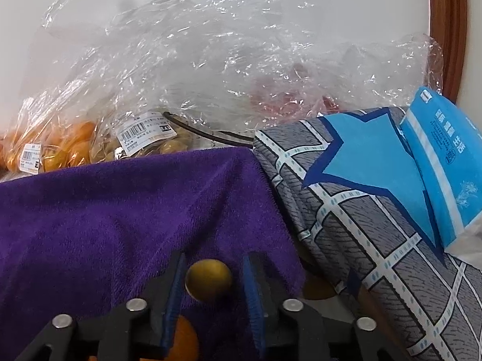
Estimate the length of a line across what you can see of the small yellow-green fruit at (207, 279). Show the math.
Actual span ≈ 2.1 cm
Edges: (198, 261), (216, 297)
Apparent span = √((216 − 198)² + (297 − 261)²) = 40 px
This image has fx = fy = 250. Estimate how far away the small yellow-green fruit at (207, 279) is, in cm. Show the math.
Distance from the camera = focal length × actual span ÷ apparent span = 250 × 2.1 ÷ 40 = 13.1 cm
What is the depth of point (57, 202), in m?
0.19
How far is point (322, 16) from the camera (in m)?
0.25
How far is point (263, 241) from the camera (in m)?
0.13
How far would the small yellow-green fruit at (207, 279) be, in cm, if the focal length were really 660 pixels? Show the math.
Distance from the camera = focal length × actual span ÷ apparent span = 660 × 2.1 ÷ 40 = 34.6 cm
